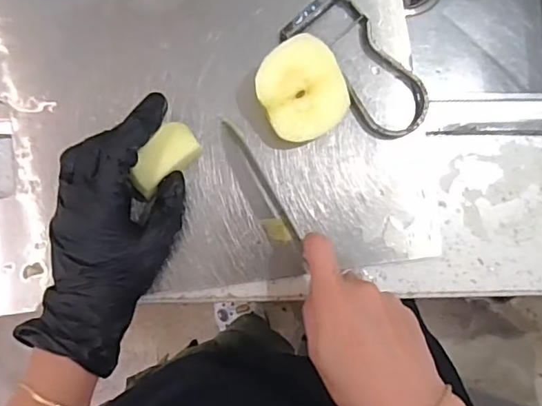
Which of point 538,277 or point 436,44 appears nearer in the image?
point 538,277

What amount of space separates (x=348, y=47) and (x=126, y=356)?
93.4 centimetres

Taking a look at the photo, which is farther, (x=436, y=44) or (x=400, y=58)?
(x=436, y=44)

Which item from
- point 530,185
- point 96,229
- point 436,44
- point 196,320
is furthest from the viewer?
point 196,320

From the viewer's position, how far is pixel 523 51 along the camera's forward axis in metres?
0.715

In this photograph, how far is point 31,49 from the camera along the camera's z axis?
0.385m

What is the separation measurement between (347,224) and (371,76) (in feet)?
0.365

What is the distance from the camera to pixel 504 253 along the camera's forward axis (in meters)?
0.407

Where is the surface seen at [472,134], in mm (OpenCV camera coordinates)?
(155, -53, 417)

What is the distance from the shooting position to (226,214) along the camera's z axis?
0.390 m

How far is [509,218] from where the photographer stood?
0.407m

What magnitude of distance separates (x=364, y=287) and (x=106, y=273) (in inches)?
6.24

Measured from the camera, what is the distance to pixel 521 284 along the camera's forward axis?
40.4cm

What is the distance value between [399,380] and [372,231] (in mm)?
118

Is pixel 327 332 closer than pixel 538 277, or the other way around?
pixel 327 332

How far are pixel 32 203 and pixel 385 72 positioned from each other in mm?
273

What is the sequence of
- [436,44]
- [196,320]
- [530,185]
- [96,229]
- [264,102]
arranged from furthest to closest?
[196,320] → [436,44] → [530,185] → [264,102] → [96,229]

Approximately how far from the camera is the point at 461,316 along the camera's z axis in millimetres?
1161

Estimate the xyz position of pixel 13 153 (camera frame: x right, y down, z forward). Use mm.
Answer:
(-185, -36, 388)

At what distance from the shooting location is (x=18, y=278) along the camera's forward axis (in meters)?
0.383

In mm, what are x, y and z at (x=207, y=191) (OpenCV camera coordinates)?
(-46, -9, 391)

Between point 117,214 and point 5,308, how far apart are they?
12.2 centimetres

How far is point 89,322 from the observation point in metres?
0.331
